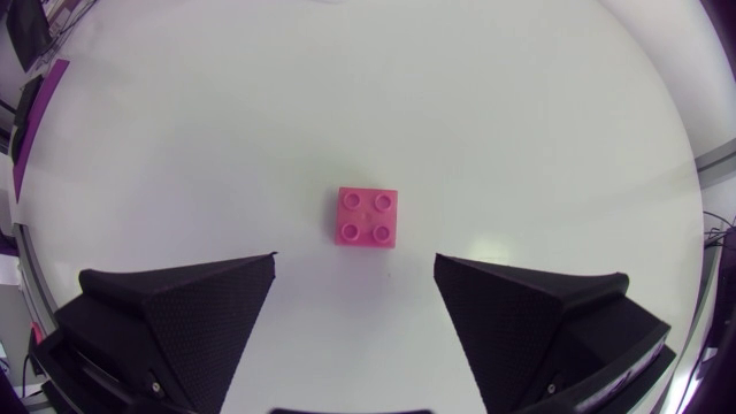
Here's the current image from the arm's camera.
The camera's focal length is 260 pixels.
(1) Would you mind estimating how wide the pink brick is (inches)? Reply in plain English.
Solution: To fit around the pink brick, the fingers should spread 1.3 inches.
